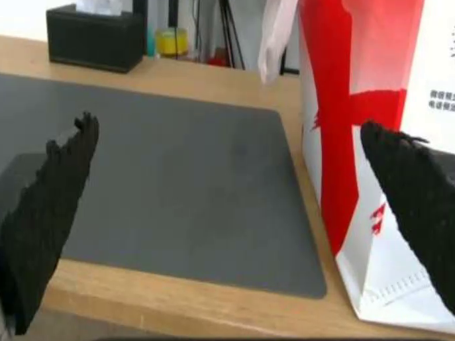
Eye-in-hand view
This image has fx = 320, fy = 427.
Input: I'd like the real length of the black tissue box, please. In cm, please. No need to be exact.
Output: Around 24 cm
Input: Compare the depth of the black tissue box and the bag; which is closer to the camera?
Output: The bag
